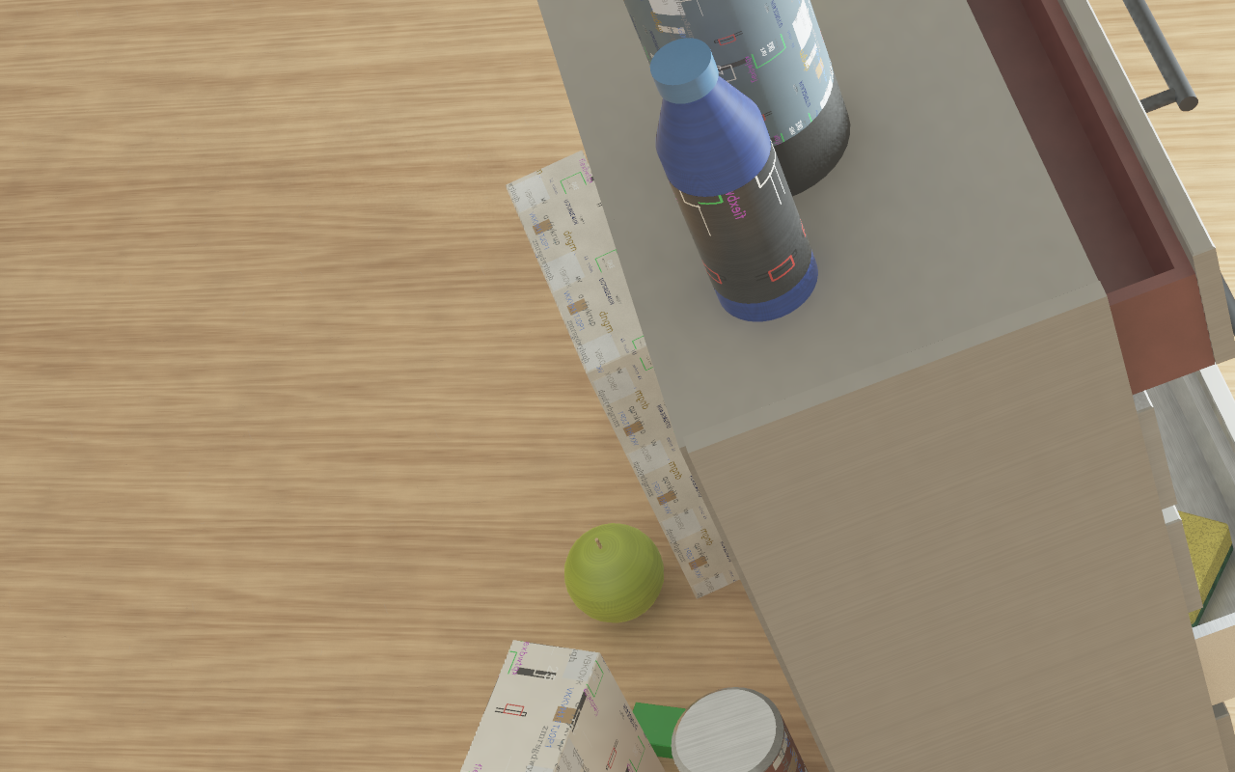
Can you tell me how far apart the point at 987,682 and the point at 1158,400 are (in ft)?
1.072

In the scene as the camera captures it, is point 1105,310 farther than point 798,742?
No

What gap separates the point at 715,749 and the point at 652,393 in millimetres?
233

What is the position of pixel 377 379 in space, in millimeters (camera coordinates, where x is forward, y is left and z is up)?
(2258, 187, 5)

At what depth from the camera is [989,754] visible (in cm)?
168.9

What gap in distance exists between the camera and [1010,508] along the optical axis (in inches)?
59.85

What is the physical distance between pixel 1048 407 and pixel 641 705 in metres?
0.589

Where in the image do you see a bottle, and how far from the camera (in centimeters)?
[730, 187], 139.0 centimeters

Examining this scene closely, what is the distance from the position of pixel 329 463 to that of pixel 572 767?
48.5cm

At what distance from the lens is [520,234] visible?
230.9cm

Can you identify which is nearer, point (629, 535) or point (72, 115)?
point (629, 535)

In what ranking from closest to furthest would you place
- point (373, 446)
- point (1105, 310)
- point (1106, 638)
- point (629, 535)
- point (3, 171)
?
point (1105, 310) < point (1106, 638) < point (629, 535) < point (373, 446) < point (3, 171)

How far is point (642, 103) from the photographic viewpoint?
158.8cm

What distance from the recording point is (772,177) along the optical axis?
1405mm

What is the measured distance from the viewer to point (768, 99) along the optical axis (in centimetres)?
145.9

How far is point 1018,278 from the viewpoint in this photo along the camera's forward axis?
1.436 m

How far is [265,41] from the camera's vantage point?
2.542 m

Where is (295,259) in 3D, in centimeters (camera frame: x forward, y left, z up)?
(236.6, 26.3, 10.4)
